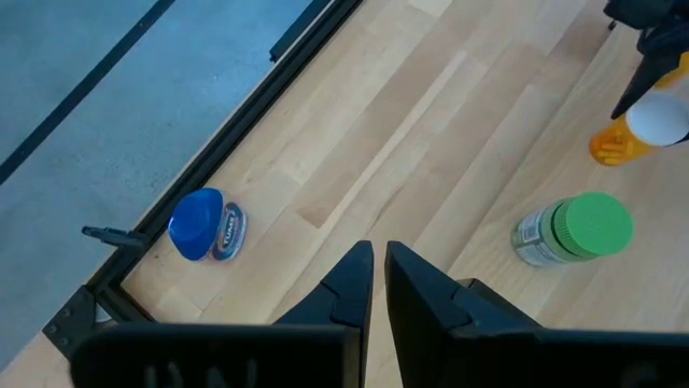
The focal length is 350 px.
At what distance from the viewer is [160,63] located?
1466 mm

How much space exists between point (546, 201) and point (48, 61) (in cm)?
202.1

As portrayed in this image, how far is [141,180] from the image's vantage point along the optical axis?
133.1 centimetres

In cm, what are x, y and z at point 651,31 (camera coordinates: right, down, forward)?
(21.9, -11.9, 24.8)

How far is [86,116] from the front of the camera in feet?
4.705

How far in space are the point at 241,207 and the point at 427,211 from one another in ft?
0.705

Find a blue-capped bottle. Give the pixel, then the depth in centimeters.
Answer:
(205, 226), 31.7 centimeters

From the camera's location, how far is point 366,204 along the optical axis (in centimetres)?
39.9

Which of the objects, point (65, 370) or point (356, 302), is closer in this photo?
point (356, 302)

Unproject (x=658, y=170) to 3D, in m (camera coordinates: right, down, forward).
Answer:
(0.304, -0.026, 0.338)

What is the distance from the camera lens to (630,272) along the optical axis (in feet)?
1.038

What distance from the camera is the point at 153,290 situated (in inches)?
15.44

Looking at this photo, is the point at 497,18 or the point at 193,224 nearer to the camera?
the point at 193,224

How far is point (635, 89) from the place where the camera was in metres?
0.282

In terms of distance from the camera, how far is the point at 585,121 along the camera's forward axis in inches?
14.12

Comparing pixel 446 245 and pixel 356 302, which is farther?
pixel 446 245

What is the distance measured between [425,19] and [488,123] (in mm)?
164

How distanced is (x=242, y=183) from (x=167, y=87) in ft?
4.156
